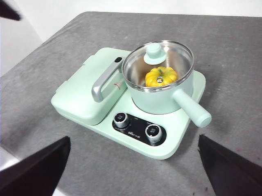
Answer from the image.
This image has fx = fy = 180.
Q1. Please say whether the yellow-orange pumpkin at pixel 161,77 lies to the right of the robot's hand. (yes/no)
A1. Yes.

